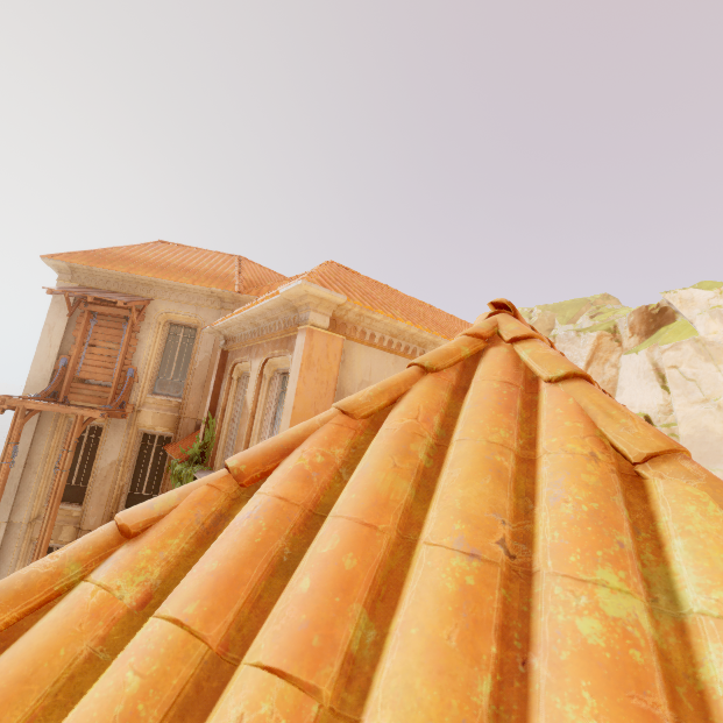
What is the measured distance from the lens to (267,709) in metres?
0.63

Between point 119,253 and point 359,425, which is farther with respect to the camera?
point 119,253

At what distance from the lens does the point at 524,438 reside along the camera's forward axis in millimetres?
1223

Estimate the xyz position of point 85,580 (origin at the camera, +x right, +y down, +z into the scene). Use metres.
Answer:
(-0.69, 0.54, 0.93)

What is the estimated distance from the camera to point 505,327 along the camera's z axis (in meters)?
1.81

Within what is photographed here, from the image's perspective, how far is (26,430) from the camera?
11.8 metres

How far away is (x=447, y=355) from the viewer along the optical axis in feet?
5.44

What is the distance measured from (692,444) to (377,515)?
18181mm

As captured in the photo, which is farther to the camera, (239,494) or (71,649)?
(239,494)

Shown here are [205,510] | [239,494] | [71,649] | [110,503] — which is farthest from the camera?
[110,503]

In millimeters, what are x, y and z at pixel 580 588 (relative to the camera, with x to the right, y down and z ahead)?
(434, 451, 738)

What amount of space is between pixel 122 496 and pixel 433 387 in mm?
14059

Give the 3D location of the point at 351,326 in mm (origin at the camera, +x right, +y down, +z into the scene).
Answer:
(-206, -680, 7287)

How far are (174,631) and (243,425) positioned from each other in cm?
816

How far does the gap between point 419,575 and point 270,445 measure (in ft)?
2.18

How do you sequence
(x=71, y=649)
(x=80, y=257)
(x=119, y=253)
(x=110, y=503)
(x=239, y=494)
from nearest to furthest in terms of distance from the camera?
1. (x=71, y=649)
2. (x=239, y=494)
3. (x=110, y=503)
4. (x=80, y=257)
5. (x=119, y=253)

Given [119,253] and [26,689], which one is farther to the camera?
[119,253]

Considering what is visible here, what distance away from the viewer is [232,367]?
33.6 ft

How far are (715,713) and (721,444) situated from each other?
17700 millimetres

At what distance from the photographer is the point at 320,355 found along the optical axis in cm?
677

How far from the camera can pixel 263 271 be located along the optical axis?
53.3 ft

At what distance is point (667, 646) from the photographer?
26.7 inches

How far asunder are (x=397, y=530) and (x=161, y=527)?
25.5 inches
